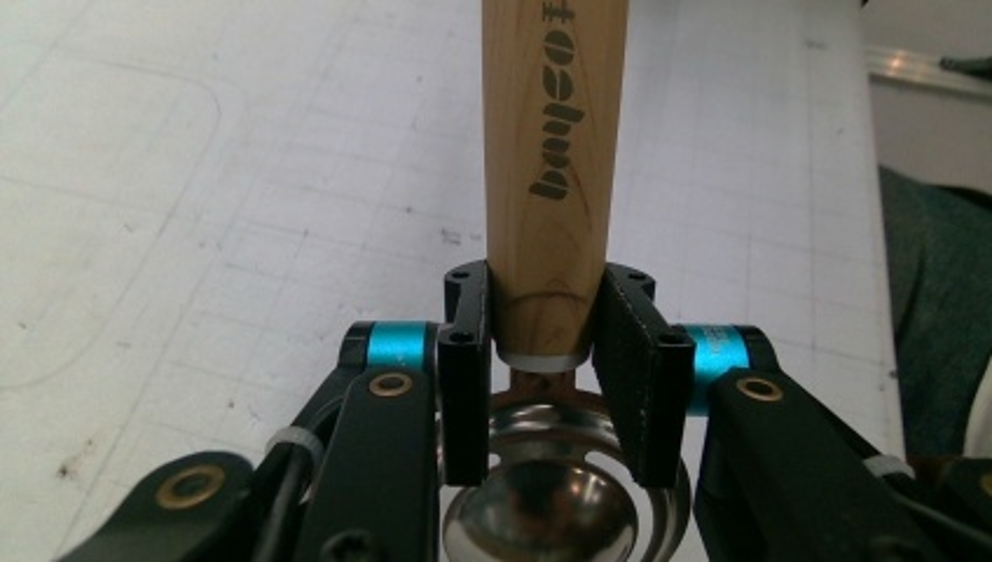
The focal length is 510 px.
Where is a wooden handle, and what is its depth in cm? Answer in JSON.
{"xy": [553, 40], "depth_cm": 7.6}
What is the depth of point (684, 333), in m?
0.07
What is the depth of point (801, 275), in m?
0.19
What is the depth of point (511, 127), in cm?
8.0
